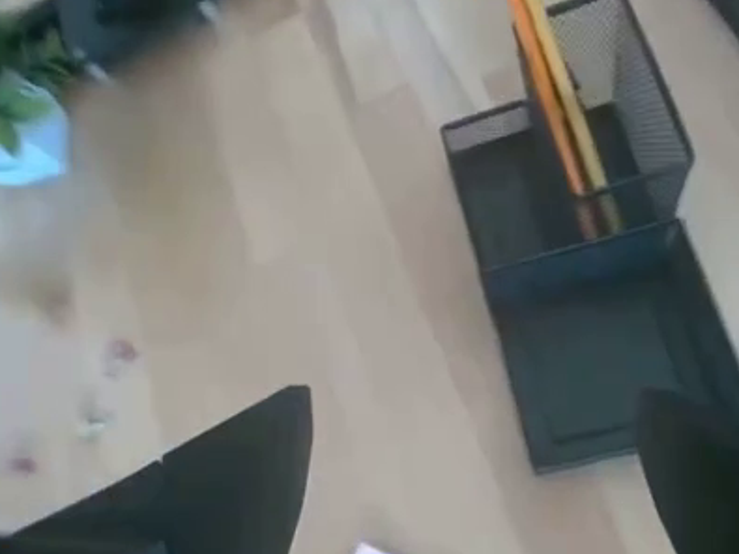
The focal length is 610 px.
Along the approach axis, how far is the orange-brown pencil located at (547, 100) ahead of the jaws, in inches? 9
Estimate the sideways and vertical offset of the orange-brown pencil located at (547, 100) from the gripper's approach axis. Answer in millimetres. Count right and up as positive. (+53, +57)
